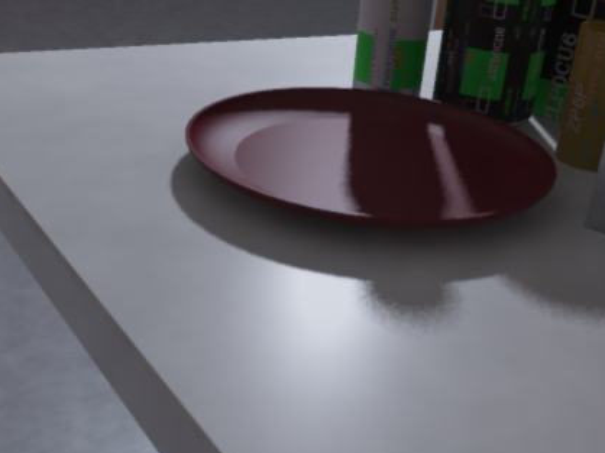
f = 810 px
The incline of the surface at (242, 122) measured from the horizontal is 18°.
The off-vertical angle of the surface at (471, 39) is 0°.
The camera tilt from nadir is 64°.
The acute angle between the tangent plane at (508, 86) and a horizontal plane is 90°.
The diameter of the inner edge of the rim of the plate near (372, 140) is 0.187 meters.
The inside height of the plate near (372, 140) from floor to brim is 0.012 meters.
